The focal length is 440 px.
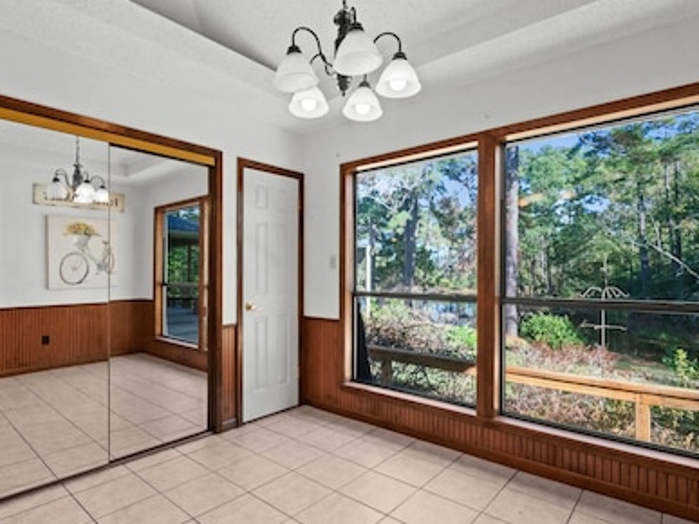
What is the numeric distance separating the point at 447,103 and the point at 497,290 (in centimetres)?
145

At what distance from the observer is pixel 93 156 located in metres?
4.95

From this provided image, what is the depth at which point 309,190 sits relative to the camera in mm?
4292

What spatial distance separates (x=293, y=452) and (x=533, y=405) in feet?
5.73

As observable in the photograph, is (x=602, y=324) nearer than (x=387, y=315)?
Yes

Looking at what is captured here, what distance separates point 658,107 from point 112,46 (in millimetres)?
3270

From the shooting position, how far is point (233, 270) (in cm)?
368

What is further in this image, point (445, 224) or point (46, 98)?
point (445, 224)

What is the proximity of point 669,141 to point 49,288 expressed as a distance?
5.94 metres

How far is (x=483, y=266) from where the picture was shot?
3.21 meters

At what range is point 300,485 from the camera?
2.66 m

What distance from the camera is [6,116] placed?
8.30 ft

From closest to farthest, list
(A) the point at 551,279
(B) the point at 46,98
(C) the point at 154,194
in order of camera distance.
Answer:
(B) the point at 46,98, (A) the point at 551,279, (C) the point at 154,194

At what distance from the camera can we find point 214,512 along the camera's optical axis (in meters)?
2.31

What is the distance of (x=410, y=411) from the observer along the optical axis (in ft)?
11.6

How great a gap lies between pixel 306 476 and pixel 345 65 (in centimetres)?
240

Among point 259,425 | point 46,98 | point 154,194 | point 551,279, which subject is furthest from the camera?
point 154,194

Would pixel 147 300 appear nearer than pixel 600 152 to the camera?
No

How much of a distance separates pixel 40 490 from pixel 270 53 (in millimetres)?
3302

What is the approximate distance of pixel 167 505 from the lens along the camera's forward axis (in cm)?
237

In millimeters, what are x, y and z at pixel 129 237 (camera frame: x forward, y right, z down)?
(5558, -2883, -299)

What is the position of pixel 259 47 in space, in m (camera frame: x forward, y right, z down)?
(3.25, -0.67, -1.54)

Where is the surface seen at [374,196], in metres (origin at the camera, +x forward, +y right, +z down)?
(4.04, 0.21, -0.58)
